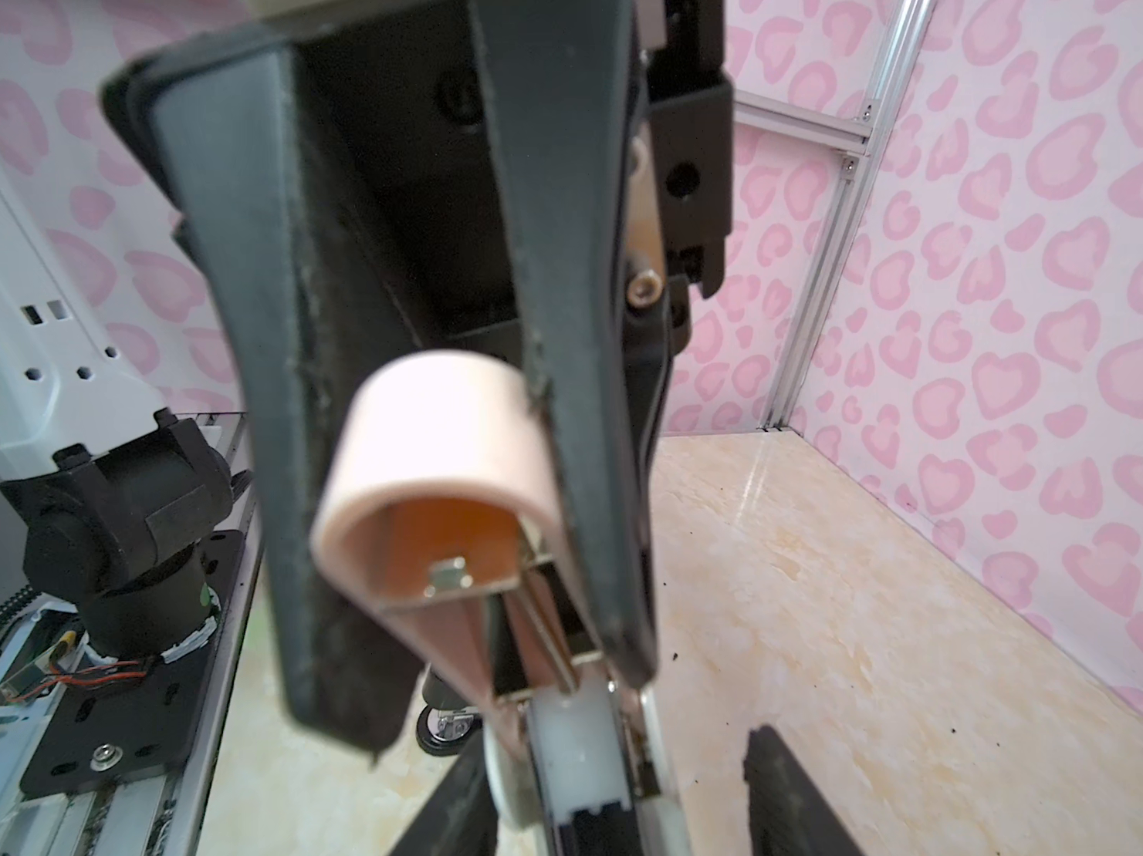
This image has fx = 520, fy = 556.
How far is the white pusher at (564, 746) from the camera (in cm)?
8.2
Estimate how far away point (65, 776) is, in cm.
27.7
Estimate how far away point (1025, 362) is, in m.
0.569
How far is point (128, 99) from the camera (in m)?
0.070
